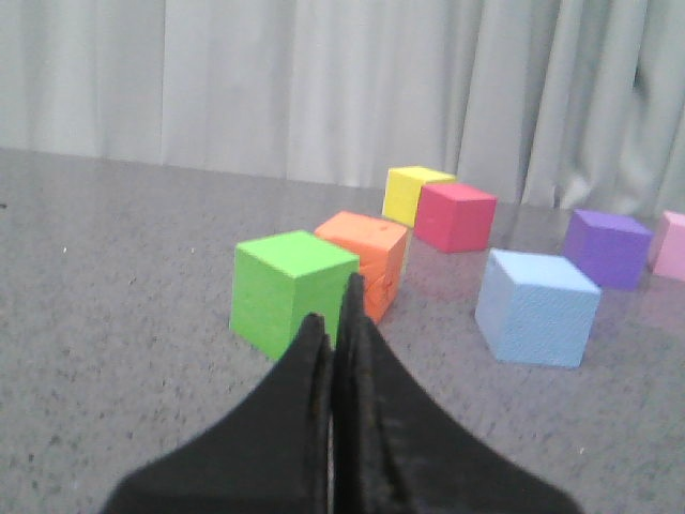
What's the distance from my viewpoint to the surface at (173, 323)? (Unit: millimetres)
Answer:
The camera is 362 mm from the surface at (173, 323).
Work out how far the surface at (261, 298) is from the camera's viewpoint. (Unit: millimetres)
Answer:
Roughly 334 mm.
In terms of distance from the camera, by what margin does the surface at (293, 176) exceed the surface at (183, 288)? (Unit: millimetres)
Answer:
The surface at (293, 176) is farther by 383 mm.
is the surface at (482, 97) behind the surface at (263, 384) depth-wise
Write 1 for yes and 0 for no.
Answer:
1
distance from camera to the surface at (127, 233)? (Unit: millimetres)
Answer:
It's 508 mm away.
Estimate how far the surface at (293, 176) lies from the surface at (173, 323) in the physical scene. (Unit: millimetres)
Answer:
roughly 461 mm
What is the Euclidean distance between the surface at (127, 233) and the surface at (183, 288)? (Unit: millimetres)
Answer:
It's about 132 mm.
